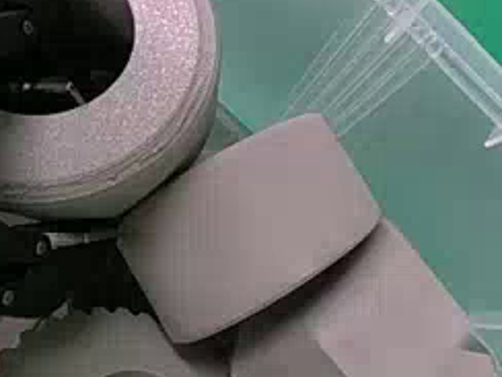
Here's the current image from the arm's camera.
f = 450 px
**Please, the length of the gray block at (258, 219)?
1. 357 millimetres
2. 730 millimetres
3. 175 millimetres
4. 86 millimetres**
4. 86 millimetres

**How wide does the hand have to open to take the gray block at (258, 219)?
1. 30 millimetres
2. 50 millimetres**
2. 50 millimetres

